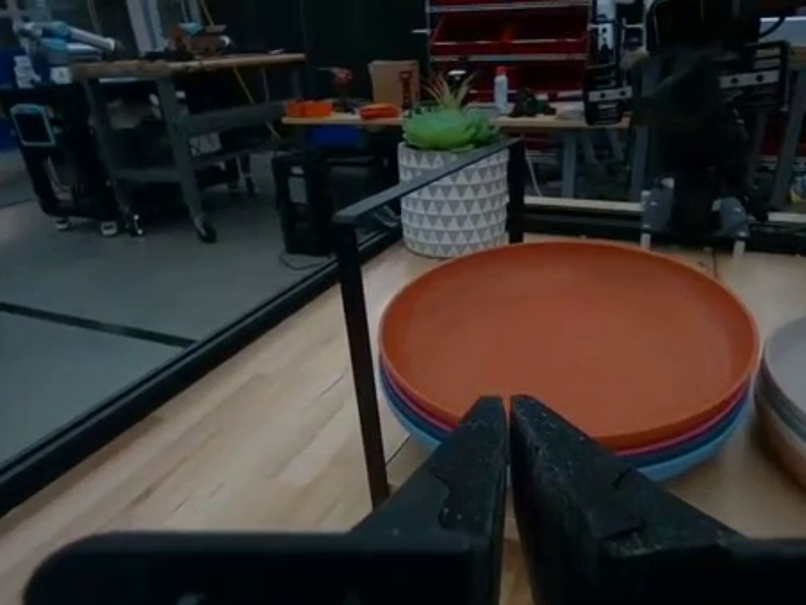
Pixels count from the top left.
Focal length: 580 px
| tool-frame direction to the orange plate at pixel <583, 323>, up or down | down |
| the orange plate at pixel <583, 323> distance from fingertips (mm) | 242 |
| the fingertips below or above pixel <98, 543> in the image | above |
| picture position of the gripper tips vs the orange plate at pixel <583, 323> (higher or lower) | lower |
